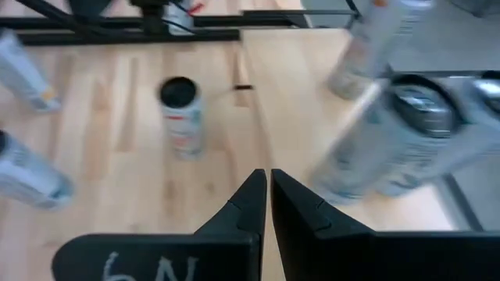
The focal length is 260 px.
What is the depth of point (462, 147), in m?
0.20
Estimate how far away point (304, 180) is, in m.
0.30
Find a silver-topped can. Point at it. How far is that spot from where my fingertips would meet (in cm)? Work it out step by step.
Where the fingertips would meet: at (273, 182), depth ≈ 10.9 cm
Silver-topped can: at (181, 101), depth ≈ 32.9 cm
Ahead = object depth − fingertip depth = 32.9 − 10.9 = 22.0 cm
Right of the fingertips ≈ -9.7 cm
Down from the fingertips ≈ -6.6 cm
Straight-line distance = √(ahead² + right² + down²) = √(22.0² + (-9.7)² + (-6.6)²) = 24.9 cm
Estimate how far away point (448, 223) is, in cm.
29.3
